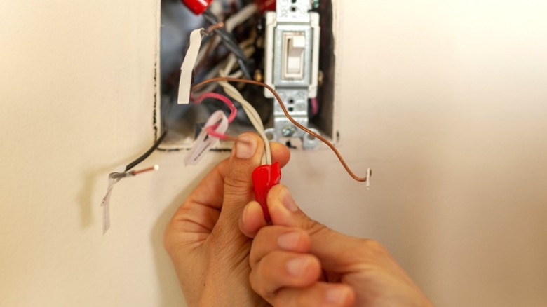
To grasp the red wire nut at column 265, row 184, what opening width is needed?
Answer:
Around 1.3 cm
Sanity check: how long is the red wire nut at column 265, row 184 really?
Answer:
Around 2.9 cm
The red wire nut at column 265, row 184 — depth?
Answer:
Around 30.0 cm
